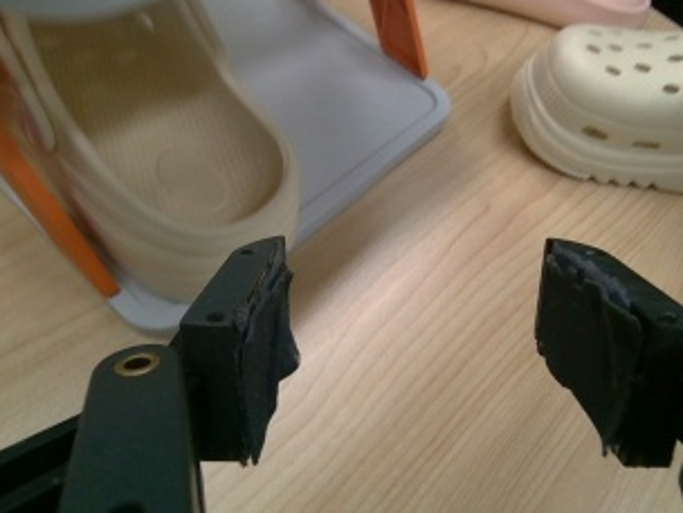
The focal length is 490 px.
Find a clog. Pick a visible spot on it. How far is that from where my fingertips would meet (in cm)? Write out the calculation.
Where the fingertips would meet: at (409, 276), depth ≈ 11.2 cm
Clog: at (165, 160), depth ≈ 22.3 cm
Ahead = object depth - fingertip depth = 22.3 - 11.2 = 11.1 cm
Right of the fingertips ≈ -10.2 cm
Down from the fingertips ≈ -5.1 cm
Total distance = sqrt(ahead^2 + right^2 + down^2) = sqrt(11.1^2 + (-10.2)^2 + (-5.1)^2) = 15.9 cm
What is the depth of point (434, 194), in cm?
29.7
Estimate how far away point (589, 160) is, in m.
0.316
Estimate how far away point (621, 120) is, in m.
0.293
